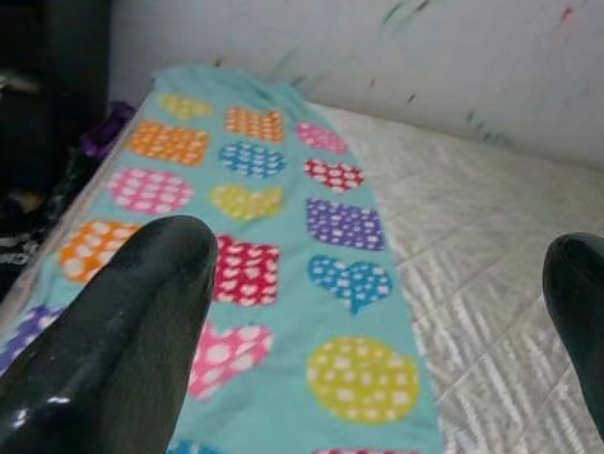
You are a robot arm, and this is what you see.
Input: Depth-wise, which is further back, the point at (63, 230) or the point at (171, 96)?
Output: the point at (171, 96)
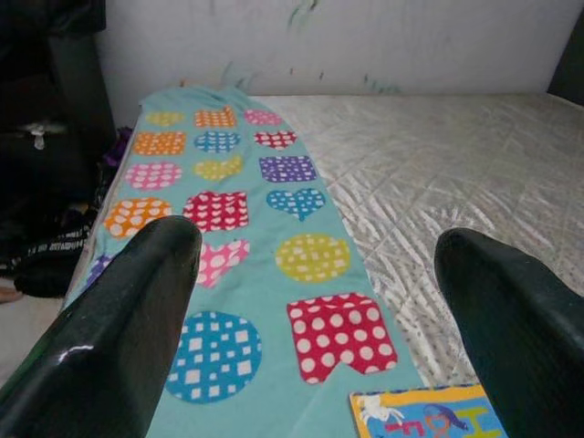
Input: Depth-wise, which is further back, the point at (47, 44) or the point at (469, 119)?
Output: the point at (469, 119)
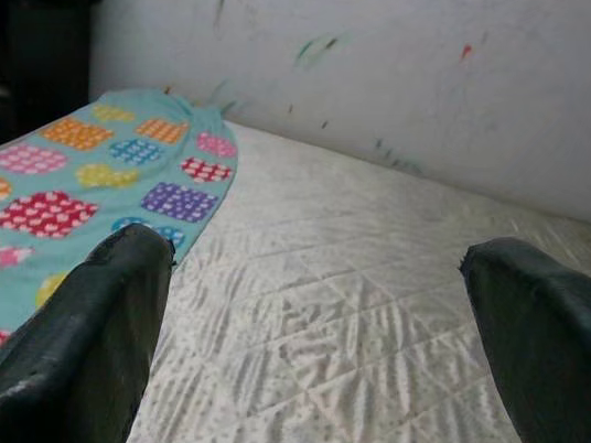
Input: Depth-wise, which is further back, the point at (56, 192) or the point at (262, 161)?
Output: the point at (262, 161)
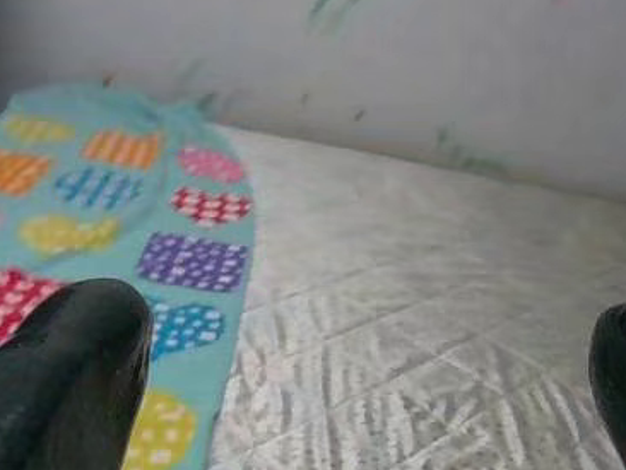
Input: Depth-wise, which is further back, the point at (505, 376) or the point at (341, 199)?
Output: the point at (341, 199)
